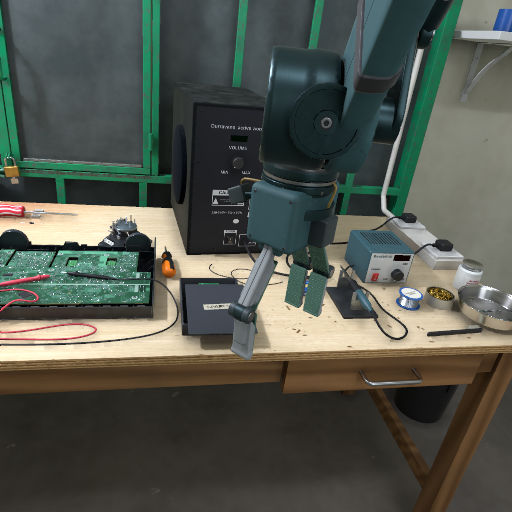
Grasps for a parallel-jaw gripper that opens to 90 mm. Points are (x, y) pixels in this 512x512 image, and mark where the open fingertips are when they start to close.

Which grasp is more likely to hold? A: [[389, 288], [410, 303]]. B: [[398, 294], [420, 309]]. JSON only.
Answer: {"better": "B", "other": "finger_hits_object"}

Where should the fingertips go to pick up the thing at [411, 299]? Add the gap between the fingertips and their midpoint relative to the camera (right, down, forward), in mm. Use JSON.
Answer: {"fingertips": [[392, 296], [425, 307]], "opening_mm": 74, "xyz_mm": [350, 106, 992]}

